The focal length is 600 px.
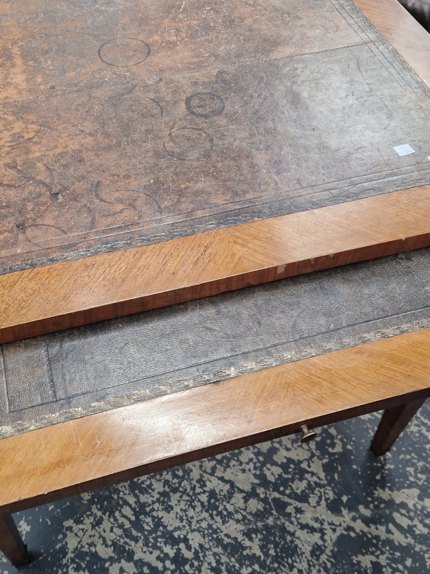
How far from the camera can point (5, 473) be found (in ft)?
2.37

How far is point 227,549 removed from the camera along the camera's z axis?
4.11ft

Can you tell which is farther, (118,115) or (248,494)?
(248,494)

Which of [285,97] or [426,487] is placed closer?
[285,97]

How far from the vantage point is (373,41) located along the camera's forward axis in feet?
4.13

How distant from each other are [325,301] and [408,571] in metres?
0.67

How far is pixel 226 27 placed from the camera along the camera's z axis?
1.27m

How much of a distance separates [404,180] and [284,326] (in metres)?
0.35

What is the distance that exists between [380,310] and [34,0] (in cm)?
101

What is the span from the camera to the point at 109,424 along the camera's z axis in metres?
0.77

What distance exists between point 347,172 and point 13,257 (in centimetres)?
57

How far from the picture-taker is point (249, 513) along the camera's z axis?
1303 millimetres

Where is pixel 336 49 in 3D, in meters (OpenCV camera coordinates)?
(0.25, -0.49, 1.24)

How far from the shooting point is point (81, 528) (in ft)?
4.11

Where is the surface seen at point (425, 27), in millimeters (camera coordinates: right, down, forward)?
(576, -713, 1653)

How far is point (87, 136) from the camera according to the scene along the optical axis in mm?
1046

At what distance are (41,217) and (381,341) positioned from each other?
546 mm

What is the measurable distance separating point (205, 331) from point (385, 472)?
2.34ft

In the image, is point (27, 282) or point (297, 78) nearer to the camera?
point (27, 282)

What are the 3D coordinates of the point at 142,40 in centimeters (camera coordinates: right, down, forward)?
(-15, -52, 123)

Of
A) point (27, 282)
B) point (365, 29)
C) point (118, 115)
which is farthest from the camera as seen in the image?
point (365, 29)

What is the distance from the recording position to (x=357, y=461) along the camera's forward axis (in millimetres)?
1390

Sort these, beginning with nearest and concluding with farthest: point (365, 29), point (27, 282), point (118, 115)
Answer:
point (27, 282), point (118, 115), point (365, 29)
